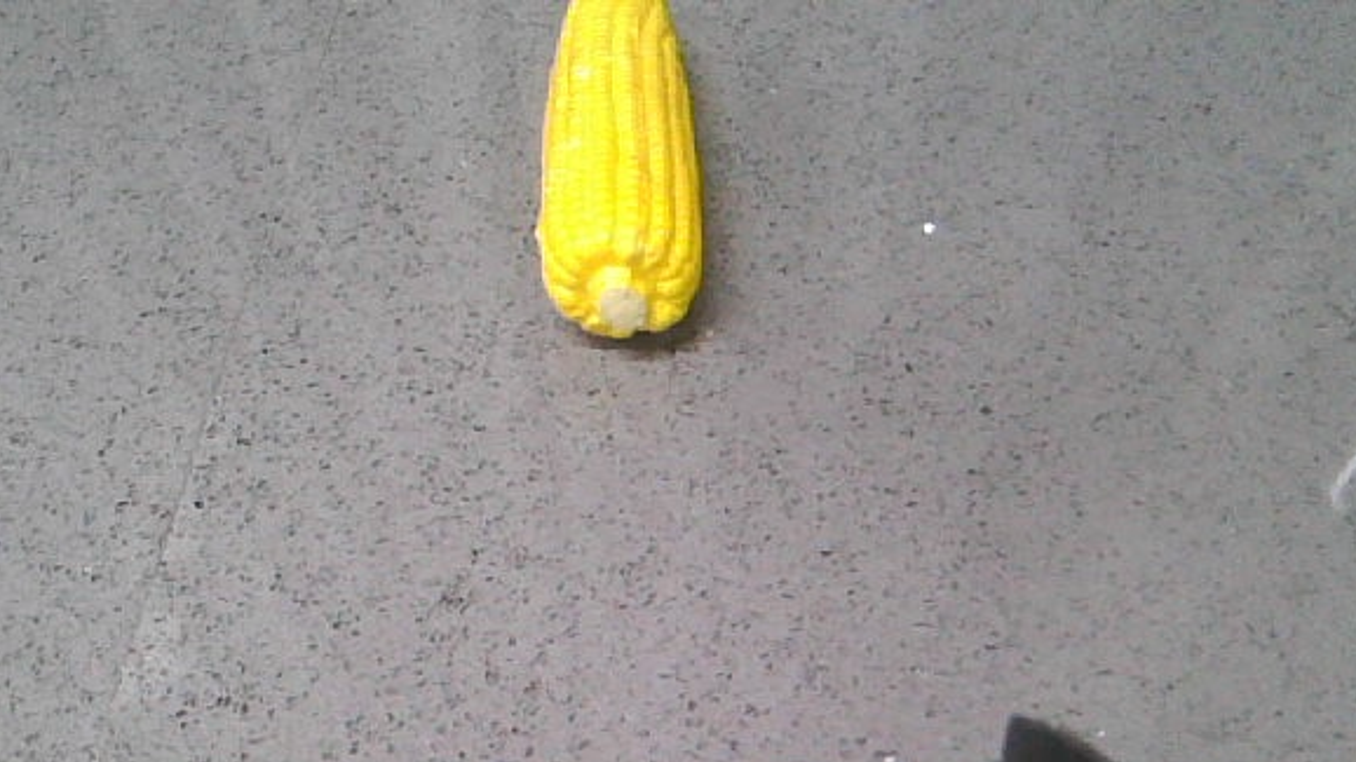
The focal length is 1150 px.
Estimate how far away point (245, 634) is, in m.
0.31
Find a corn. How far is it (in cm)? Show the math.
Pixel: (622, 177)
Endpoints: (543, 168), (700, 168)
Apparent size = 700 - 543 = 157 px
Actual size ~ 4.9 cm
Distance from the camera = focal length * actual size / apparent size = 1150 * 4.9 / 157 = 35.9 cm
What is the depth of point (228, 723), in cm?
29.7
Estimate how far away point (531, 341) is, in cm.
37.0
